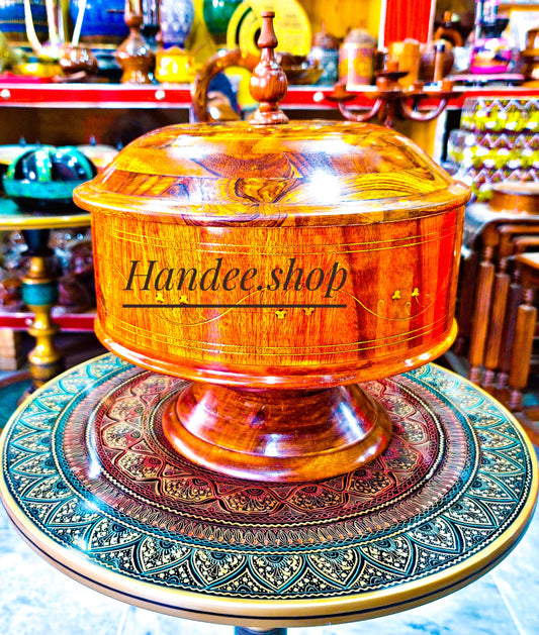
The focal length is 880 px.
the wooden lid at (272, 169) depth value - 59.1 cm
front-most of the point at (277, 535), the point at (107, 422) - the point at (277, 535)
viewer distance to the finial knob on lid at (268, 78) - 64.1 cm
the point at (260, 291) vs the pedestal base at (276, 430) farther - the pedestal base at (276, 430)
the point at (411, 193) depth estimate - 59.8 cm
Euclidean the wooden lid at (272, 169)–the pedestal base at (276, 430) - 20.5 cm
